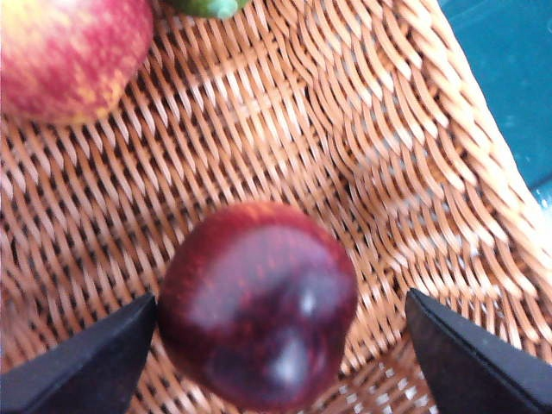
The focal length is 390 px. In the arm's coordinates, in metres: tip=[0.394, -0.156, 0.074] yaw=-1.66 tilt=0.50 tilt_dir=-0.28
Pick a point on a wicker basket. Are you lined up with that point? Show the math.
Wicker basket: at (341, 109)
Where the gripper would land: (285, 301)
Offset right in the picture ≈ 0.026 m
Offset up in the picture ≈ 0.072 m
Picture right, in the arm's axes = (cos(yaw), sin(yaw)) = (cos(-1.66), sin(-1.66)) = (-0.089, -0.996)
Picture up, in the arm's axes = (-sin(yaw), cos(yaw)) = (0.996, -0.089)
Move = offset right × picture right + offset up × picture up = 0.026 × (-0.089, -0.996) + 0.072 × (0.996, -0.089) = (0.069, -0.032) m
New position = tip + move = (0.394, -0.156) + (0.069, -0.032) = (0.463, -0.188) m
Distance to move = √(0.069² + (-0.032)²) = 0.076 m
Lined up (within 0.02 m)? 0.076 ≥ 0.02, so no
